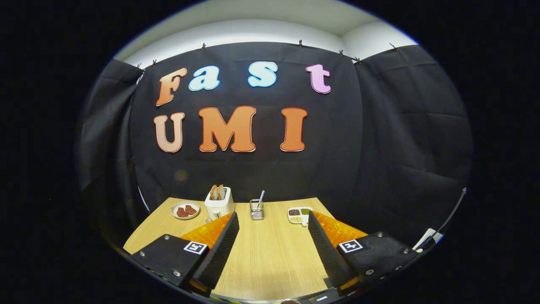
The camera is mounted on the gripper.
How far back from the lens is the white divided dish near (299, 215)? 0.665 metres
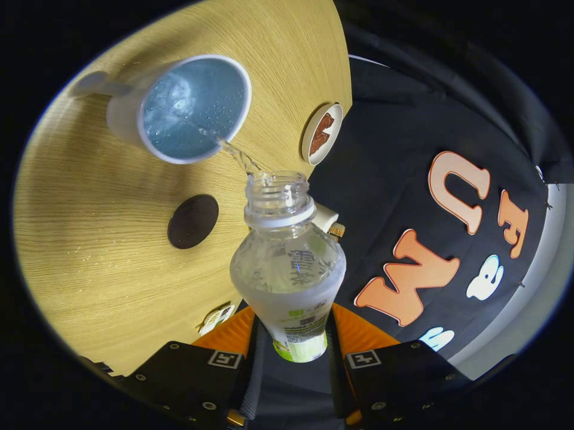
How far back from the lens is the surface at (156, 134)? 0.137 metres
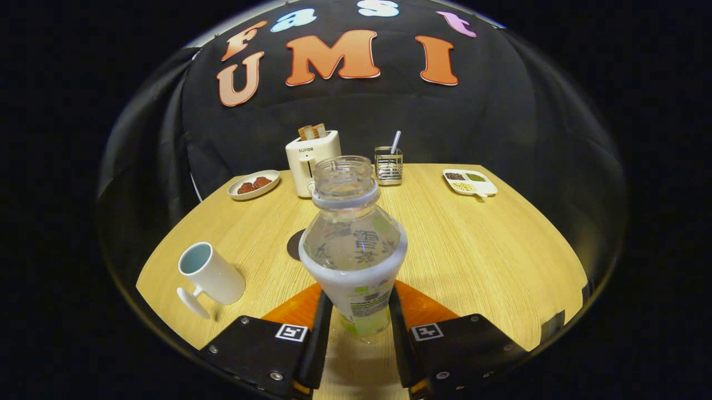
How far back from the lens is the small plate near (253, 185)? 0.527 metres
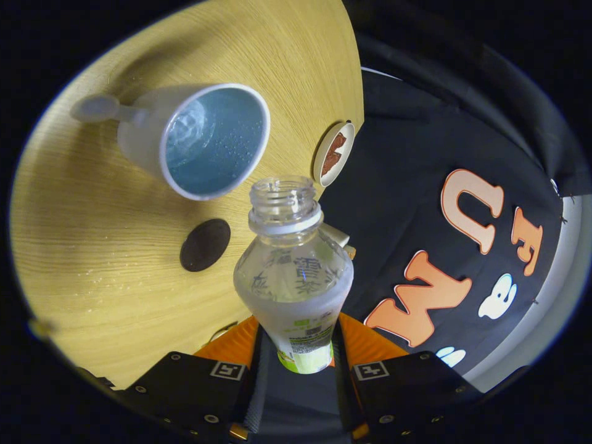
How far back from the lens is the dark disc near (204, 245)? 0.297 metres
